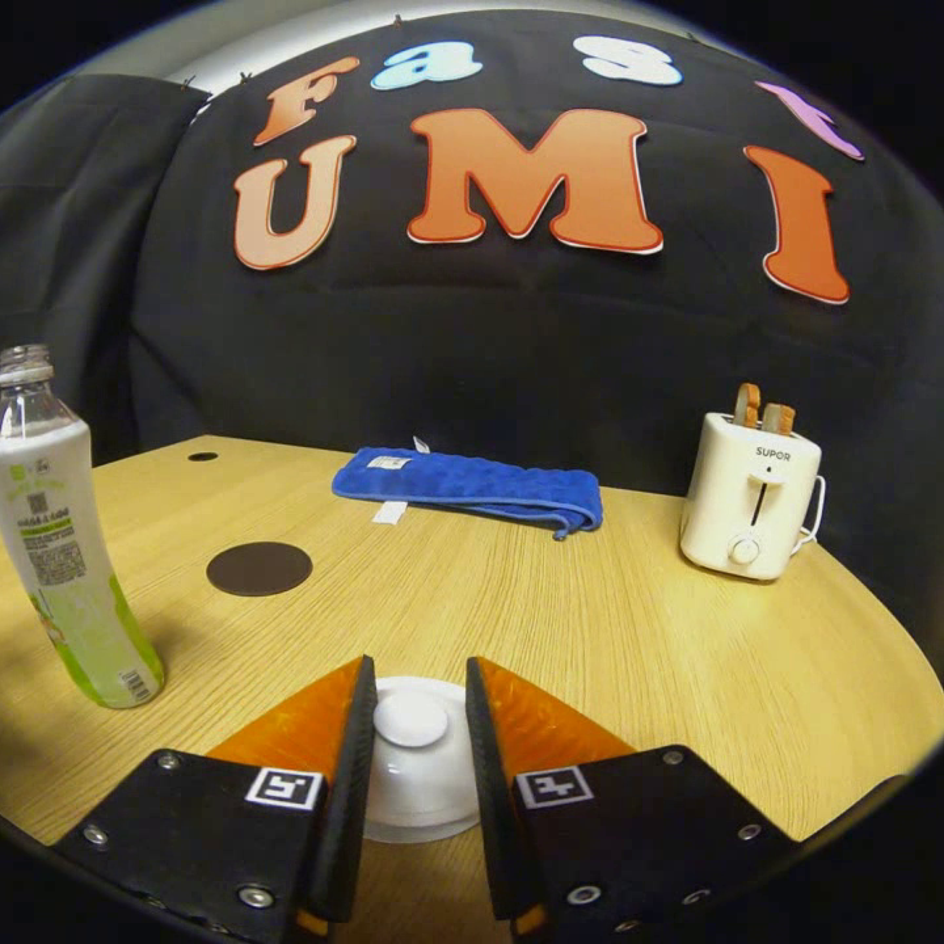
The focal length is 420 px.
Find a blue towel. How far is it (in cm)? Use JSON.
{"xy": [467, 483], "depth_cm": 50.2}
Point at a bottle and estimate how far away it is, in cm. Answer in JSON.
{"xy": [81, 633], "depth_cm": 13.3}
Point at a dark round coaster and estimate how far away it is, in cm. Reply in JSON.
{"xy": [262, 568], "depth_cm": 32.8}
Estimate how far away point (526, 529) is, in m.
0.43
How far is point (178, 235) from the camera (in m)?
0.67
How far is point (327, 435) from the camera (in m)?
0.71
